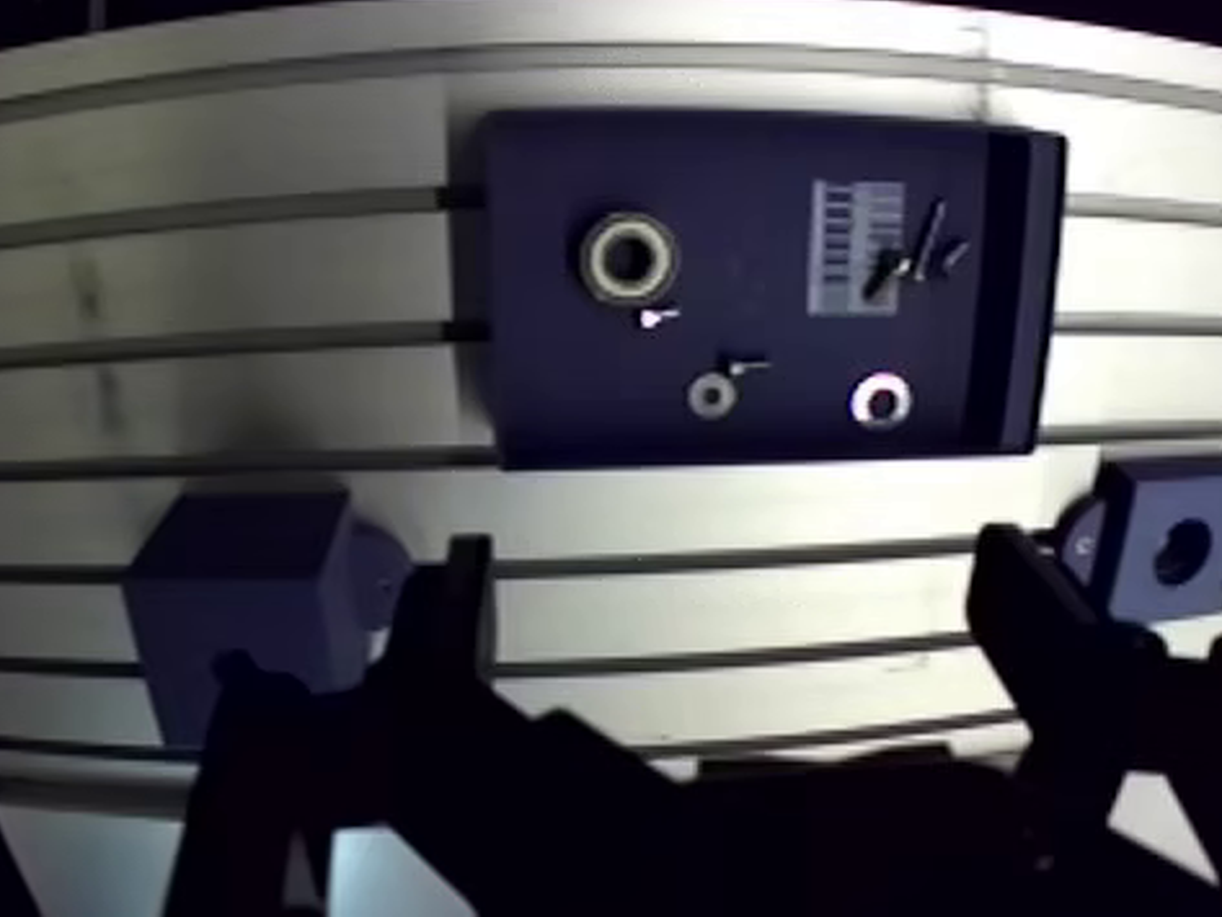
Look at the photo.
In a largest-first ranking, would it be wrong to place the tray at pixel column 766, row 161 behind the bearing?
a. no b. yes
=> b
Which would take more wrapping paper to cover completely, the tray at pixel column 766, row 161 or the bearing?
a. the bearing b. the tray
=> b
